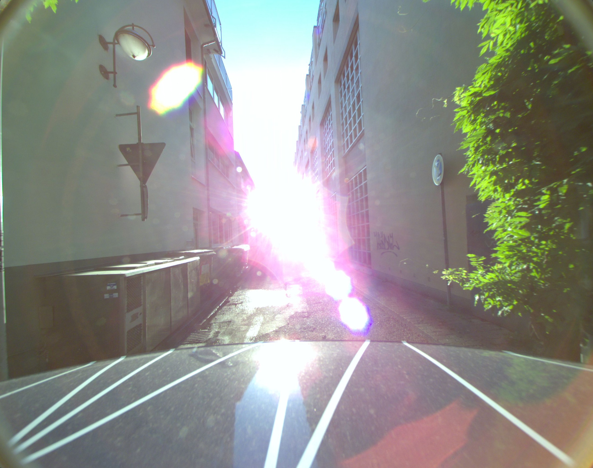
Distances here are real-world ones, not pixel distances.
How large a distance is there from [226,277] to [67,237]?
611cm

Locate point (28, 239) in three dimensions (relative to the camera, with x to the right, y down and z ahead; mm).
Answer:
(-3118, 36, 2416)

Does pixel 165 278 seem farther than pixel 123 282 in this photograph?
Yes

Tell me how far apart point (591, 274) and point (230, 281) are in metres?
8.85

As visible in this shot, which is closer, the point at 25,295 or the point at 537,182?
the point at 537,182

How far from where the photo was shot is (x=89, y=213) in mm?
3192

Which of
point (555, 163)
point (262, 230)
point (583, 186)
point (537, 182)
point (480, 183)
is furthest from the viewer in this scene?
point (262, 230)

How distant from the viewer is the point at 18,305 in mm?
2260

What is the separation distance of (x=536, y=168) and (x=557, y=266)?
2.57 ft

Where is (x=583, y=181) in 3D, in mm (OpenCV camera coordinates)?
(1921, -371, 1397)

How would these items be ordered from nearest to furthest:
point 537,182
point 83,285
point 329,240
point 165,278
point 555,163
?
point 555,163 → point 537,182 → point 83,285 → point 165,278 → point 329,240

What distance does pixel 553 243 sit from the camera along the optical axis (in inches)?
59.9

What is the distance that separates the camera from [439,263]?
442cm

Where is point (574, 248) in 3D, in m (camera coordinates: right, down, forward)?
(1.88, 0.08, 1.42)

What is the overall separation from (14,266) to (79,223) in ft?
3.09

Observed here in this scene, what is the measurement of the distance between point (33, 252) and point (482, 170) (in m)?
4.92

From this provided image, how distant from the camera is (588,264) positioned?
161cm

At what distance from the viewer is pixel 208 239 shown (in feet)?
26.2

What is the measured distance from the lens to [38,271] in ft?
8.13

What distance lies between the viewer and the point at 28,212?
2427 millimetres

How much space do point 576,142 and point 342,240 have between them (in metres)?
10.1

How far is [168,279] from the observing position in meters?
3.65

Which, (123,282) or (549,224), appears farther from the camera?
(123,282)
